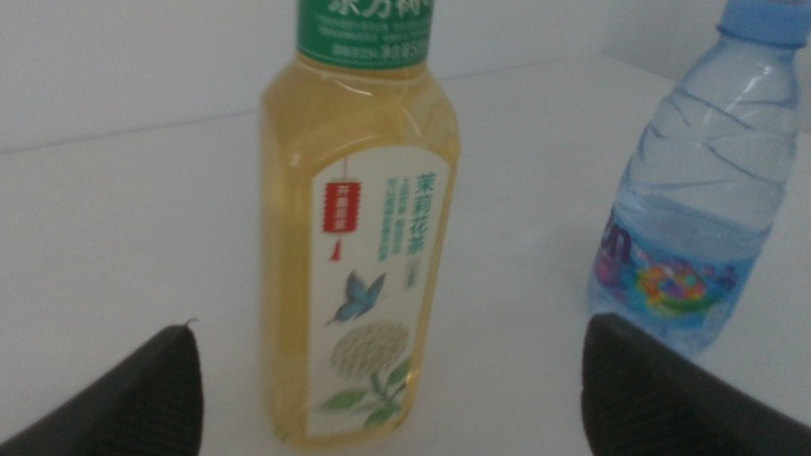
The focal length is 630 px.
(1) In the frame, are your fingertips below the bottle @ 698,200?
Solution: Yes.
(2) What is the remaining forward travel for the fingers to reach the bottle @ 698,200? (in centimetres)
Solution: Still 14.0 cm.
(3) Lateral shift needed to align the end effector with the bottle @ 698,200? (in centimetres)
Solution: It comes to 13.1 cm to the right.
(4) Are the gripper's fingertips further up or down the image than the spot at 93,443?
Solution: The gripper's fingertips are further up in the image.
